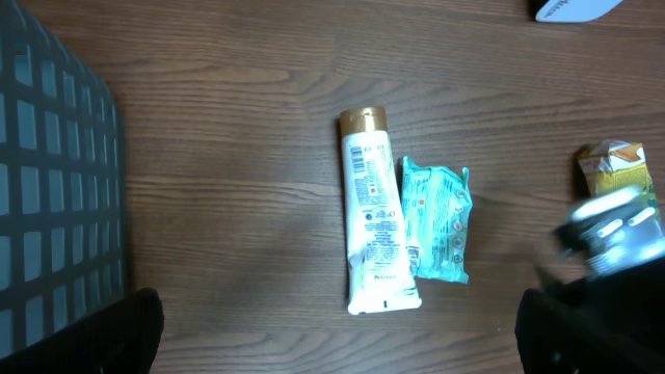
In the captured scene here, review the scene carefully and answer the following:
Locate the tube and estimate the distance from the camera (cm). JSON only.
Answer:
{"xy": [374, 222], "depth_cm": 33.9}

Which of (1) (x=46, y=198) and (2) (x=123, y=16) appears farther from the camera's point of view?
(2) (x=123, y=16)

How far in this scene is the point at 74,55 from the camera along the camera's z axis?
26.1cm

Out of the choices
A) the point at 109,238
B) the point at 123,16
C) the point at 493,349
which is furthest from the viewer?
the point at 493,349

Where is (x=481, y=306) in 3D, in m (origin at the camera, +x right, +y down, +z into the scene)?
(0.171, 0.137, 0.386)

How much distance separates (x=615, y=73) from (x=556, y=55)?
0.083 meters

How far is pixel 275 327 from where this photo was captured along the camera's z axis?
0.358m

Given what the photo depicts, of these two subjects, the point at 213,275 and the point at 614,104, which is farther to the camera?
the point at 614,104

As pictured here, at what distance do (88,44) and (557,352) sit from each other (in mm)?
445

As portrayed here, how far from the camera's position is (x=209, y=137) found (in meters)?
0.356

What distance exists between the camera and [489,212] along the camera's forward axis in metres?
0.391

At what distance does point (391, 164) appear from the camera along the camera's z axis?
0.338 meters

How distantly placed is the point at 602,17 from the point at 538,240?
292mm

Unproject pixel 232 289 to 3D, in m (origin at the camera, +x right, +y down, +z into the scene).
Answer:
(-0.106, 0.107, 0.354)

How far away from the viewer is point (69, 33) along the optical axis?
34.2 cm

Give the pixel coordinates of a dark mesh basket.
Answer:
(52, 187)

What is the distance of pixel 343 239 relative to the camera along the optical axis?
369mm

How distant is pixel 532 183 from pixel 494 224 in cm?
7.0

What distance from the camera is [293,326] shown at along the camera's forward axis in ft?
1.182
